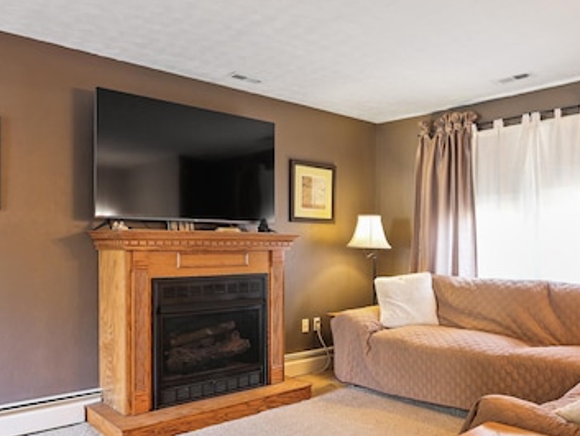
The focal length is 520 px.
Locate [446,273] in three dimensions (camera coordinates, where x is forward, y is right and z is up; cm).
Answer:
(456, 140, -50)

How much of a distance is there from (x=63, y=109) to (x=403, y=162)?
10.0 feet

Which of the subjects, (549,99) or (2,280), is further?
(549,99)

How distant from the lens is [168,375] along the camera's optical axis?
11.2 ft

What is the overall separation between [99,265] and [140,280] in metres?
0.44

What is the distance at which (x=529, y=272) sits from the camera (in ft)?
13.4

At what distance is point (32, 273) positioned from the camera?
3.30 m

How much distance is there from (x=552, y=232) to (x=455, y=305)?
94 centimetres

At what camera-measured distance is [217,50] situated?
3482 mm

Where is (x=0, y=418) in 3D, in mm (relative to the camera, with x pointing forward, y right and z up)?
(3082, -1681, -1177)

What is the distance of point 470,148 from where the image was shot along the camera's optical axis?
4.52 m

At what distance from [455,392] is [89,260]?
2.58 meters

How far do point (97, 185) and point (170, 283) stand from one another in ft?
2.51

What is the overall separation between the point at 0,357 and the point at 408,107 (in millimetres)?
3727

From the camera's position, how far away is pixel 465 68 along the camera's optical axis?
3.72 m

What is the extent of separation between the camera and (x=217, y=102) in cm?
422

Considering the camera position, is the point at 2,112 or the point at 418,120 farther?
the point at 418,120

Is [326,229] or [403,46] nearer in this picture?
[403,46]

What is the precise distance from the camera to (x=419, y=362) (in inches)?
140

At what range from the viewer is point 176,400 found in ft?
11.1

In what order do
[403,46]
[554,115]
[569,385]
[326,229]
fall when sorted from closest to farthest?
[569,385]
[403,46]
[554,115]
[326,229]

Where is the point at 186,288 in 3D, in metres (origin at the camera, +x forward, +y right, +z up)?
(3.53, -0.69, -0.48)

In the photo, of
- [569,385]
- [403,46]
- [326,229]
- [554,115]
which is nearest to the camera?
[569,385]
